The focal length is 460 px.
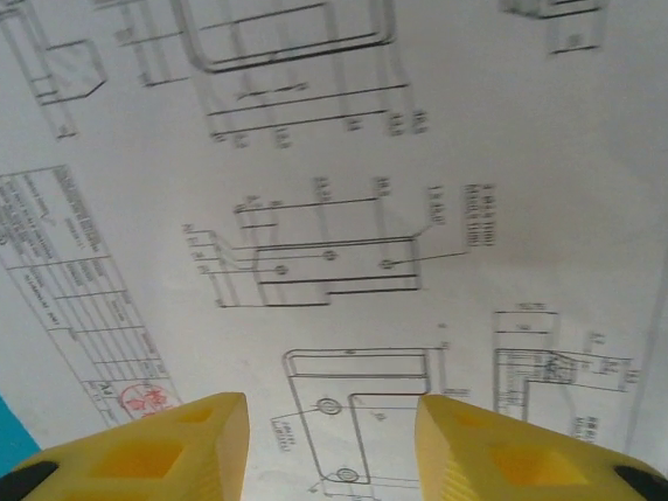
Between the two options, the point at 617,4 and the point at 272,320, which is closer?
the point at 617,4

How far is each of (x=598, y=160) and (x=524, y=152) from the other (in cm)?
1.4

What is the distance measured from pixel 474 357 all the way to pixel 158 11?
0.11 m

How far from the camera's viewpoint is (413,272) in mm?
114

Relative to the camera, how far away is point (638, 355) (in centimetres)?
11.5

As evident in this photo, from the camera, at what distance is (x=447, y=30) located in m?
0.09

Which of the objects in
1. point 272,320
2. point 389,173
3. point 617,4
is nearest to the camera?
point 617,4

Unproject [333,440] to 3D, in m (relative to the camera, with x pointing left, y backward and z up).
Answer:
(0.000, -0.155, -0.065)

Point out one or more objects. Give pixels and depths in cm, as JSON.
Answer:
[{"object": "printed sheet", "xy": [328, 146], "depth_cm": 10.1}]

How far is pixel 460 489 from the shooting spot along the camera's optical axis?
0.07m

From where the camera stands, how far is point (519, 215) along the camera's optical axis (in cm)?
10.1

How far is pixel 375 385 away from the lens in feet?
0.45

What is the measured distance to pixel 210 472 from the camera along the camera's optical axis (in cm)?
6.7

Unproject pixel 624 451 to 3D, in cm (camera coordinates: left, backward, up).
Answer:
(-8.2, -13.0, -5.7)

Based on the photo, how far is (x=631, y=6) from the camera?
3.08 inches

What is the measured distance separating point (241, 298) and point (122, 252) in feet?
0.12

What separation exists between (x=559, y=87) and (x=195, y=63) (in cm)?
7.3

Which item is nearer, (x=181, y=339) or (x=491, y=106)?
(x=491, y=106)
